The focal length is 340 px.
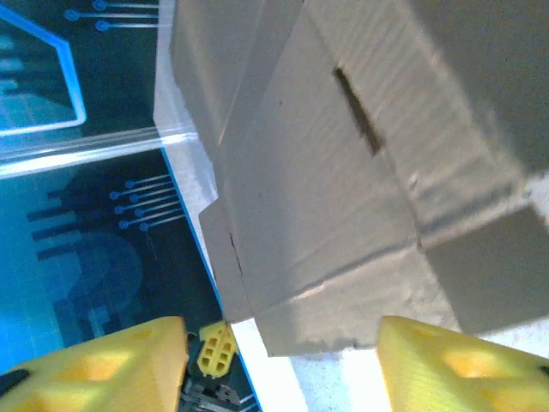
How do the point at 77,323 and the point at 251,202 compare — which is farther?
the point at 77,323

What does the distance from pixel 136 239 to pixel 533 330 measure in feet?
2.390

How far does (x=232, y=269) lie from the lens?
17.05 inches

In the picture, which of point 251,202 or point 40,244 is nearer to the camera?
point 251,202

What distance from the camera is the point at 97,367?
2.82 inches

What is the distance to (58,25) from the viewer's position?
48.8cm

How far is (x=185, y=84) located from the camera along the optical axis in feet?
1.539

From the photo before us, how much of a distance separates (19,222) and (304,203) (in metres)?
0.688

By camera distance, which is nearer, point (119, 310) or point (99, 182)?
point (119, 310)

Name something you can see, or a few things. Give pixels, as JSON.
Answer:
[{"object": "cardboard", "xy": [343, 215]}]

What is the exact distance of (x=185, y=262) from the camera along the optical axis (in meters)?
0.765

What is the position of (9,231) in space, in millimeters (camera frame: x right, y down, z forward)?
(-533, 44, 663)

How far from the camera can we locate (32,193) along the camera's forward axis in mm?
703

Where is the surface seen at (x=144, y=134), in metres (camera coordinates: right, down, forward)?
(-0.315, -0.180, 0.803)

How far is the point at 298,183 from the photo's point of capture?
0.252m

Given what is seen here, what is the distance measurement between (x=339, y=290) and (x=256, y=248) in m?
0.128

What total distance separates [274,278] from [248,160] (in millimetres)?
120

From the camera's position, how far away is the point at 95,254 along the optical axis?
70.5 centimetres
